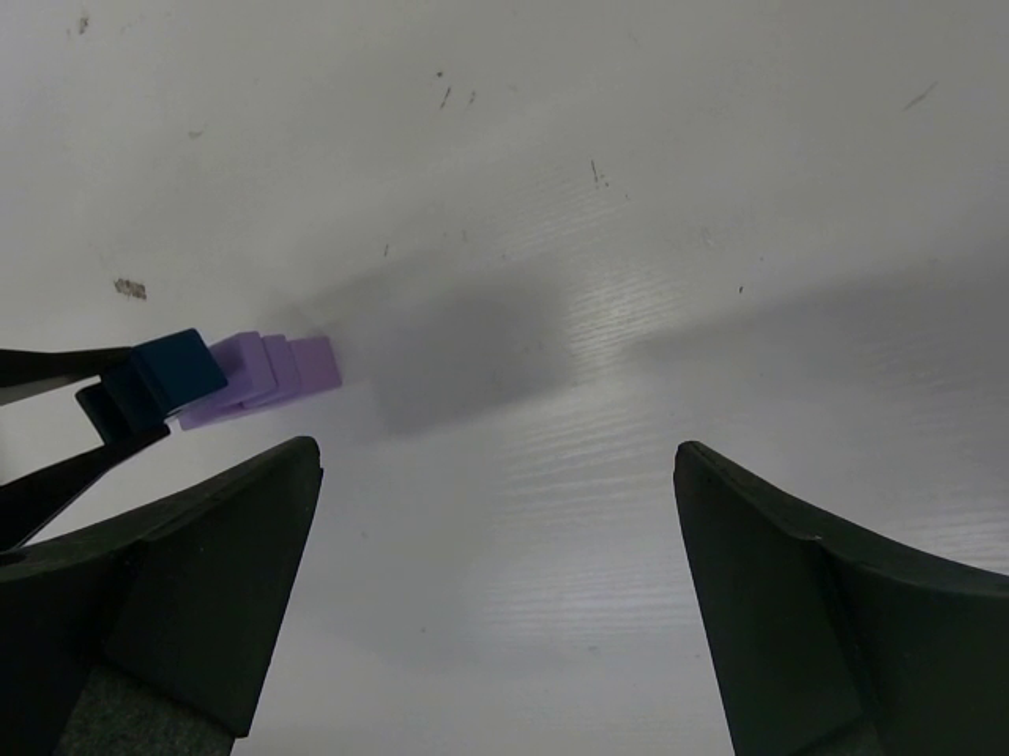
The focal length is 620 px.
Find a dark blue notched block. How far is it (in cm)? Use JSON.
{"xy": [177, 366], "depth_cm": 26.0}
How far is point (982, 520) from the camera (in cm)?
23.1
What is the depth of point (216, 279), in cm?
37.3
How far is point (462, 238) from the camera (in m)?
0.303
